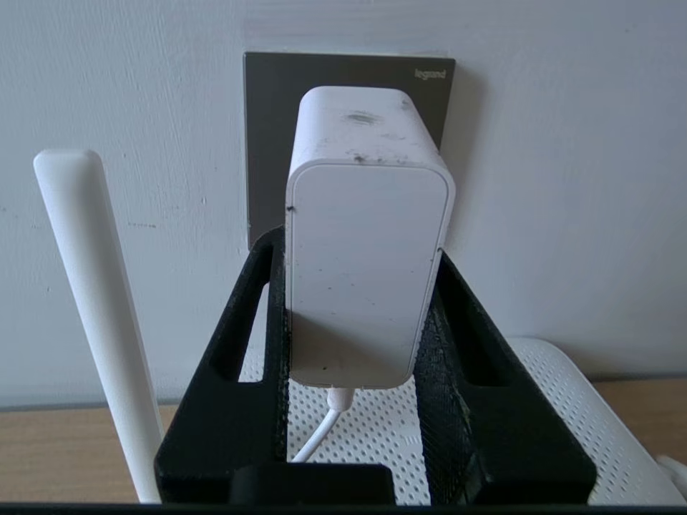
### Find the distance between the spot at pixel (116, 464) and the dark grey wall socket at (276, 142). [mm]
186

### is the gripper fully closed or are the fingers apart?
Fingers apart, around the white adapter

### Depth check: which is nearer the camera, the spot at pixel (553, 141) or the dark grey wall socket at (276, 142)?
dark grey wall socket at (276, 142)

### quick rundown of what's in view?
A white power adapter with a white cable, a dark grey Legrand wall plate, a white perforated device, a white antenna-like stick, a wooden surface and black gripper fingers.

### I need to know which is nearer the camera, the spot at pixel (479, 200) or the spot at pixel (257, 193).
spot at pixel (257, 193)

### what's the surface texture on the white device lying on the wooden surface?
Grid of small holes or dimples

